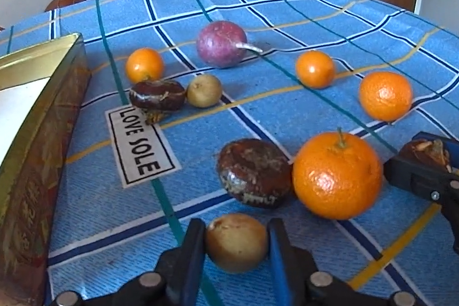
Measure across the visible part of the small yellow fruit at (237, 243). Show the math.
Actual size ≈ 2.4 cm
Opposite edges: (237, 213), (237, 273)
Size in pixels = 273 − 213 = 60 px
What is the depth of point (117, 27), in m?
0.33
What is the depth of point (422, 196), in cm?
12.2
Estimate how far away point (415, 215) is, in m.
0.14
